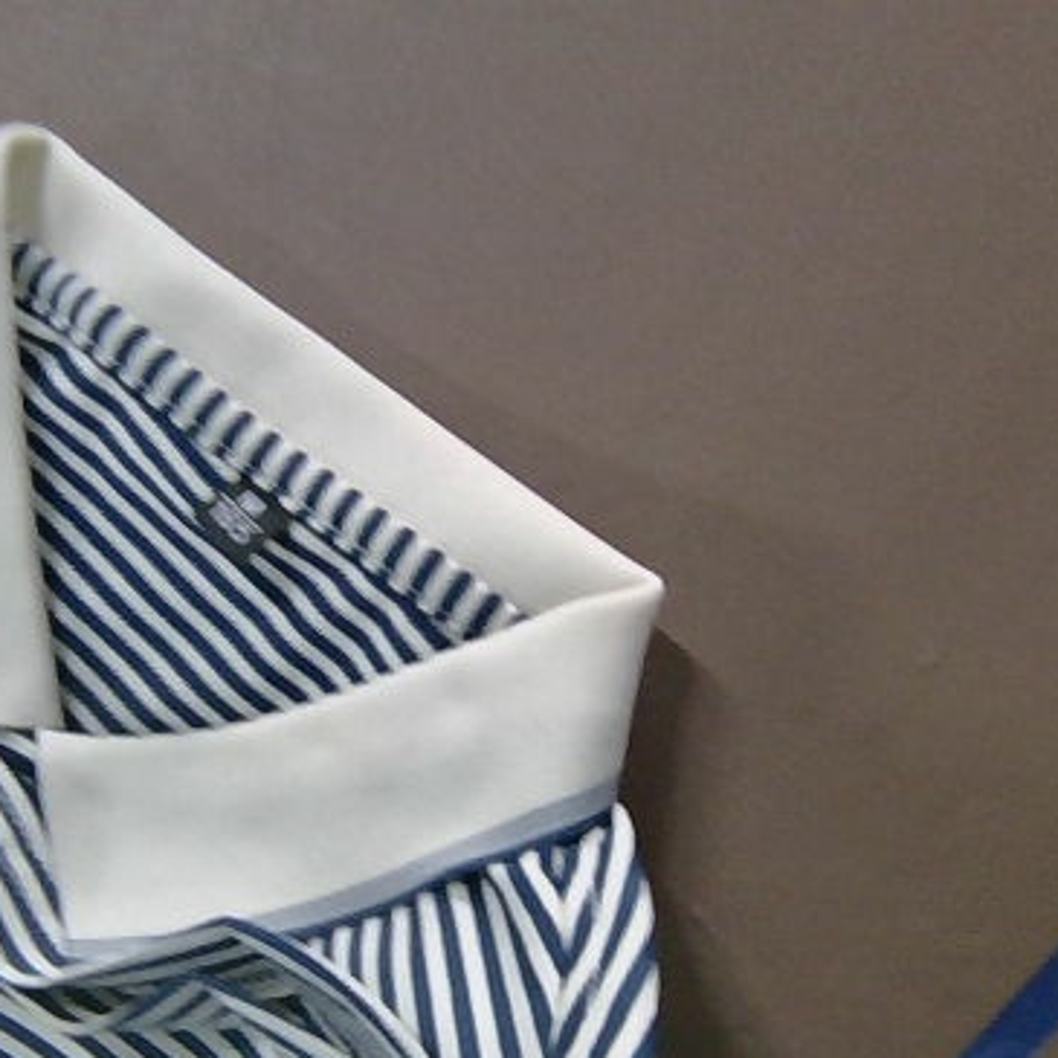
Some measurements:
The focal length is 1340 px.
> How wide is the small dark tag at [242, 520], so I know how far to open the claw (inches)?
0.6 inches.
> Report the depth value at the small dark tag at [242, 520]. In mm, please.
261 millimetres.
